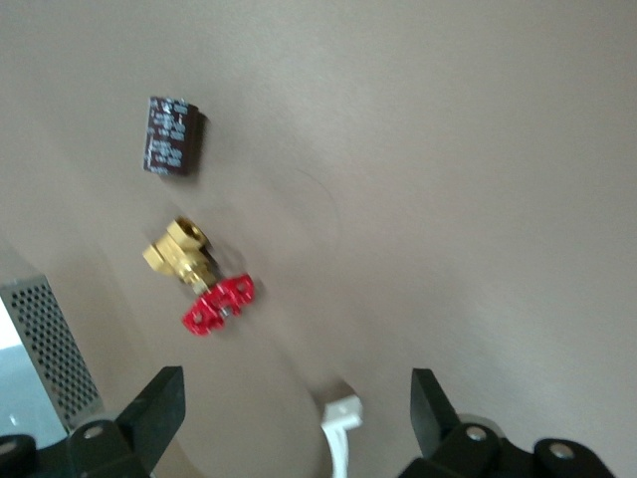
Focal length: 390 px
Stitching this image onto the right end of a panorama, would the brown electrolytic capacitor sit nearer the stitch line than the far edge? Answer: Yes
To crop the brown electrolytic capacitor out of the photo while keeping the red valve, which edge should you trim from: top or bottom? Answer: Top
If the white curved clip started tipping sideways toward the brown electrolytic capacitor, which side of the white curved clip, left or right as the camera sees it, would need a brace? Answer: Left
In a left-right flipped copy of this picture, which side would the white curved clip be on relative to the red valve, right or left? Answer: Left
